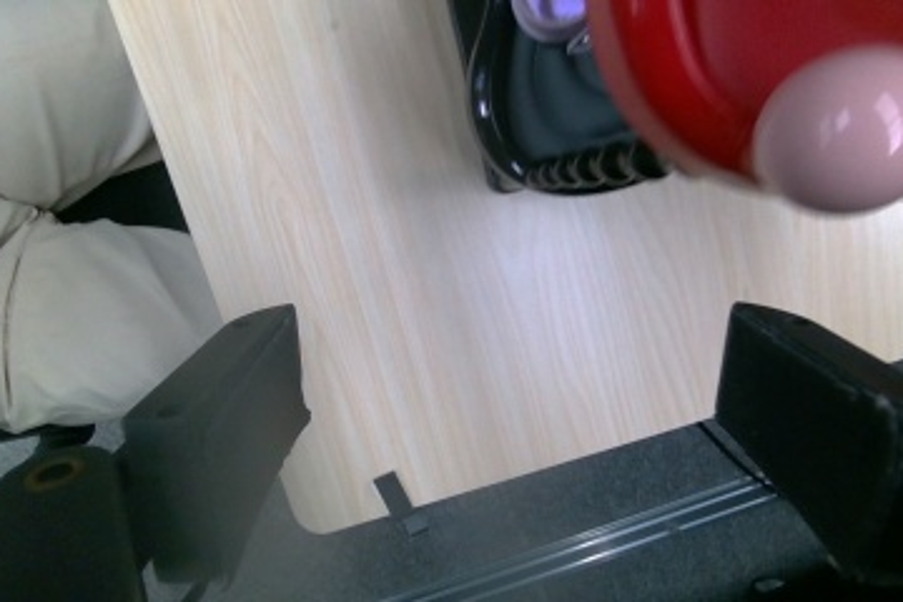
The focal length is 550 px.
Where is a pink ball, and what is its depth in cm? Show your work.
Location: (854, 131)
Opposite edges: (843, 50), (866, 209)
Size in pixels = sqrt((866 - 843)^2 + (209 - 50)^2) = 161 px
True size ≈ 2.9 cm
Depth = focal length * true size / size in pixels = 550 * 2.9 / 161 = 9.9 cm
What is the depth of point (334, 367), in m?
0.448
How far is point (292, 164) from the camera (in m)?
0.415
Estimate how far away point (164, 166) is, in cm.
58.9
